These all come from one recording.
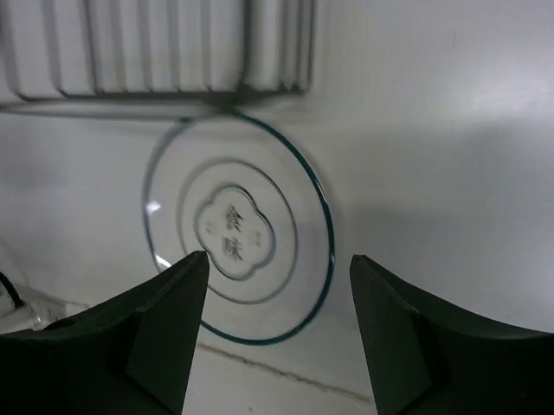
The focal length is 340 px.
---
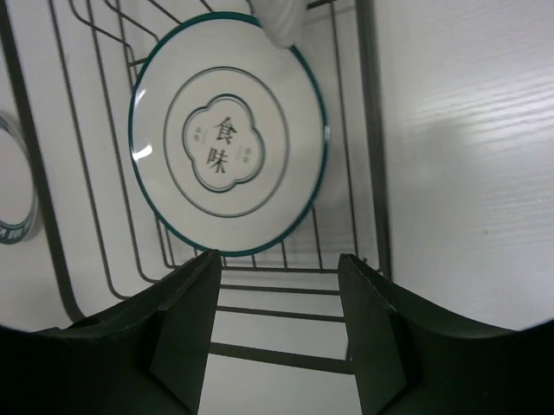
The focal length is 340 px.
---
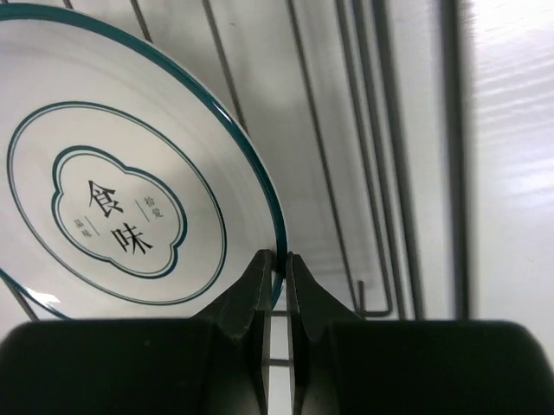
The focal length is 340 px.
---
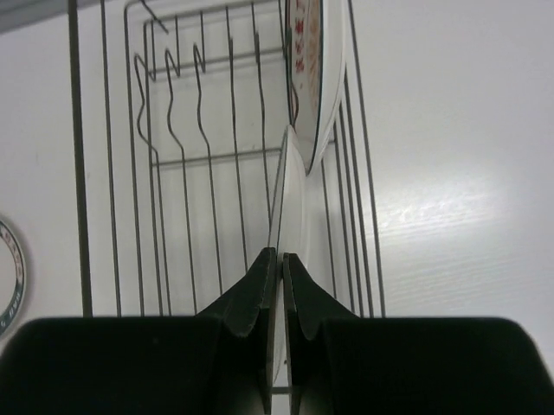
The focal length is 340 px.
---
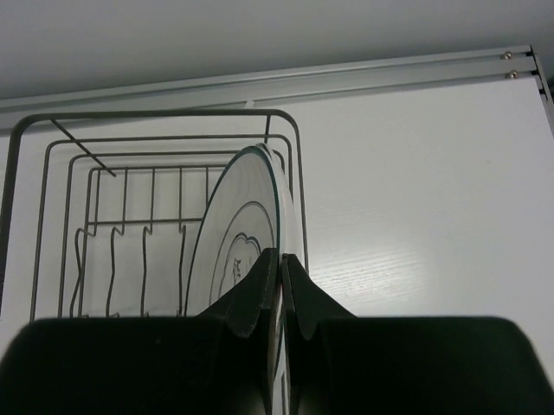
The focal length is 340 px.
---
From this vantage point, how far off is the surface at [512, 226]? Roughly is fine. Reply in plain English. The distance between the lens and the surface at [512, 226] is 16 inches.
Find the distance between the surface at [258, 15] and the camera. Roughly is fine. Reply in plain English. In this image, the depth of the surface at [258, 15] is roughly 15 inches.
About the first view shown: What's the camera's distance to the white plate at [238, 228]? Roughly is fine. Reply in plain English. In camera coordinates, the white plate at [238, 228] has a depth of 10 inches.
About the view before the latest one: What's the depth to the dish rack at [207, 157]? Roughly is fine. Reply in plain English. The estimated depth of the dish rack at [207, 157] from the camera is 15 inches.
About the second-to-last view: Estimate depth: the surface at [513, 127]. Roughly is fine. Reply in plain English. The surface at [513, 127] appears at a camera distance of 14 inches.
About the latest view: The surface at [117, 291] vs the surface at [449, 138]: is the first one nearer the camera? yep
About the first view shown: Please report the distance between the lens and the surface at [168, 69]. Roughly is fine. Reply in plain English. The camera sees the surface at [168, 69] at a depth of 11 inches.
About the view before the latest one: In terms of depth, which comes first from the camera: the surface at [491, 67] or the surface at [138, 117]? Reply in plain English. Looking at the surface at [491, 67] and the surface at [138, 117], what sits nearer the lens is the surface at [491, 67].
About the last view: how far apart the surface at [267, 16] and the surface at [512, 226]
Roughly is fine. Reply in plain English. The surface at [267, 16] and the surface at [512, 226] sit about 15 inches from each other.
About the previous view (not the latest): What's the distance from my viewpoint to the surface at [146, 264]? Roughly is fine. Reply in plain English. Relative to the camera, the surface at [146, 264] sits at a depth of 16 inches.
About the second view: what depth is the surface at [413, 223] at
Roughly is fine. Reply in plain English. In camera coordinates, the surface at [413, 223] has a depth of 10 inches.
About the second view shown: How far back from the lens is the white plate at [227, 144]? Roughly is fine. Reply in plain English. The white plate at [227, 144] has a depth from the camera of 12 inches.
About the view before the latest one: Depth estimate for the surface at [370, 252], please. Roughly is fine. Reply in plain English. In camera coordinates, the surface at [370, 252] has a depth of 14 inches.
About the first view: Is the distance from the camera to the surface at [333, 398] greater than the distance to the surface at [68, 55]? nope
